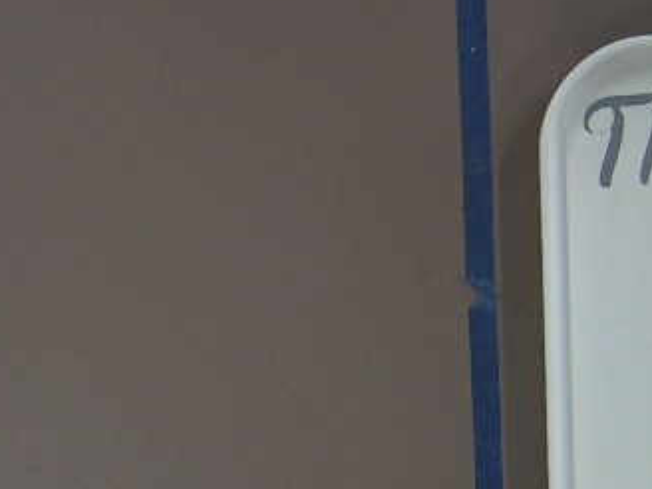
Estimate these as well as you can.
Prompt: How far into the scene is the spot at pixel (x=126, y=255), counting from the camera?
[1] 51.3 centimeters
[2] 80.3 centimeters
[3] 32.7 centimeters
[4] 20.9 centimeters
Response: [3]

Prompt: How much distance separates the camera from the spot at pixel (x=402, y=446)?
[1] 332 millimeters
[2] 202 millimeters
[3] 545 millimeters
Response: [1]

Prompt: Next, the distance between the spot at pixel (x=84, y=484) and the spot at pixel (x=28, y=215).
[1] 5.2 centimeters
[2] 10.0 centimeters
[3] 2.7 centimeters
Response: [2]

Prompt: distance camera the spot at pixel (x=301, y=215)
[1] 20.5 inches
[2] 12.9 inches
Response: [2]

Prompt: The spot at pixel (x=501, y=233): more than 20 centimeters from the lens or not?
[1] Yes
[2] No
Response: [1]

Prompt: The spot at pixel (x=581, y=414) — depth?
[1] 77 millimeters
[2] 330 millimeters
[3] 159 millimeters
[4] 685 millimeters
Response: [2]

